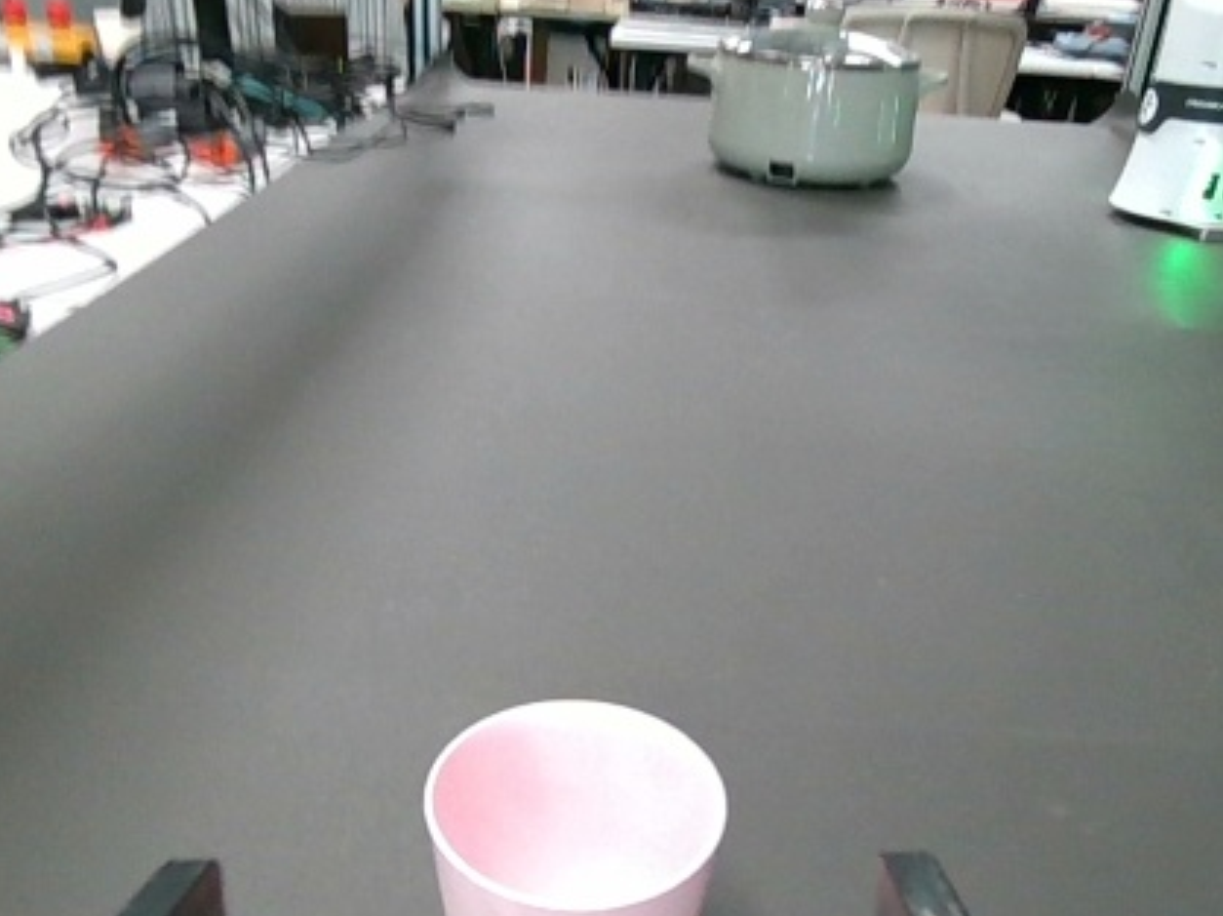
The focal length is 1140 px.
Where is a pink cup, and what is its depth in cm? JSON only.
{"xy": [572, 809], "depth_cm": 32.4}
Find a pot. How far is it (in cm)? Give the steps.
Position in the image: (811, 98)
Edge pixels: (711, 56), (909, 151)
Span in the image = √((909 − 711)² + (151 − 56)²) = 220 px
True span ≈ 25.5 cm
Distance from the camera = focal length × true span / span in the image = 1140 × 25.5 / 220 = 132.1 cm
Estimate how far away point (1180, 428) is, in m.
0.728
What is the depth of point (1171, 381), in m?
0.804
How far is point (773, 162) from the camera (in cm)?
129.6
